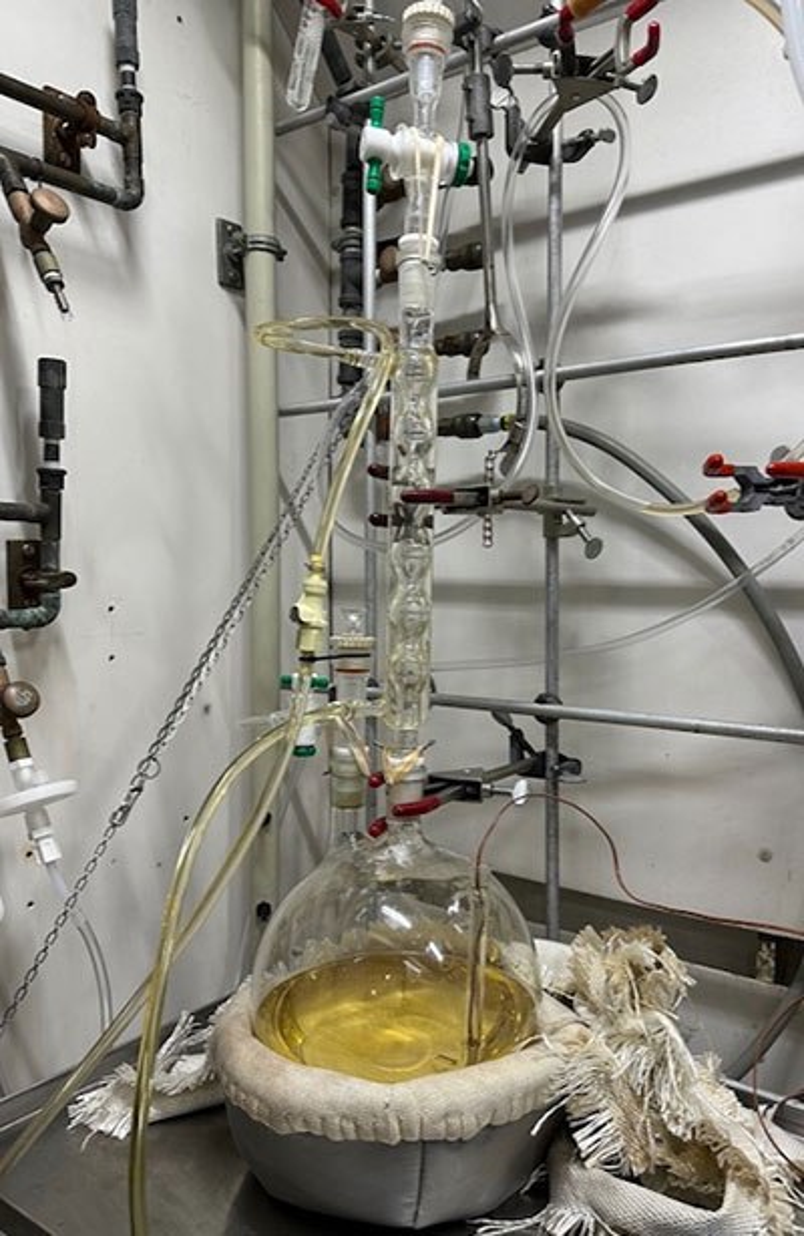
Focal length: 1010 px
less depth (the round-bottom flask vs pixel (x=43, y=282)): the round-bottom flask
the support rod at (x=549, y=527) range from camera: 97.4 centimeters
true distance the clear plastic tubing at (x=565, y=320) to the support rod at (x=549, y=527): 19.5 centimeters
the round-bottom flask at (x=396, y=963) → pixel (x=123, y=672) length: 45.7 centimeters
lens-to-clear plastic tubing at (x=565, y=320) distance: 95.6 centimeters
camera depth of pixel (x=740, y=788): 99.7 centimeters
